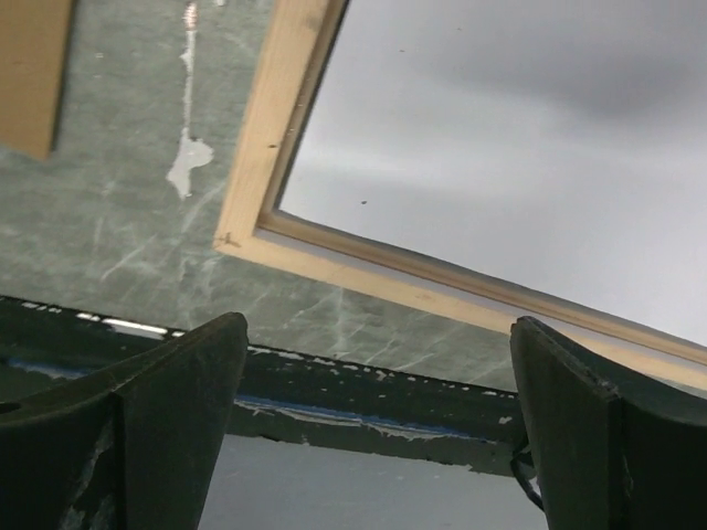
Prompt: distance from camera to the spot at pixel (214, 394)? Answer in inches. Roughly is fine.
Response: ~5in

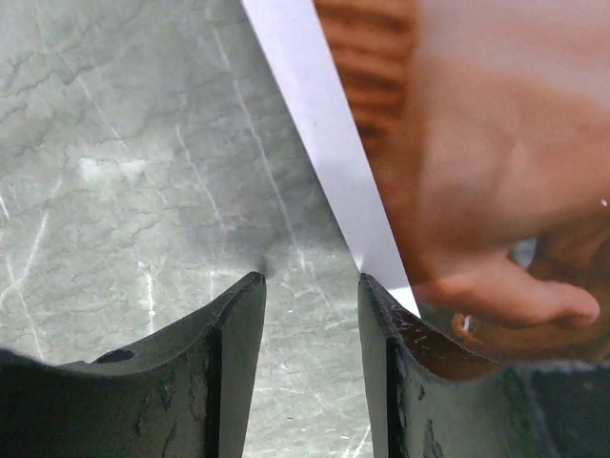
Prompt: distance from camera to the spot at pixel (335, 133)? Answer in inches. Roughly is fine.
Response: ~5in

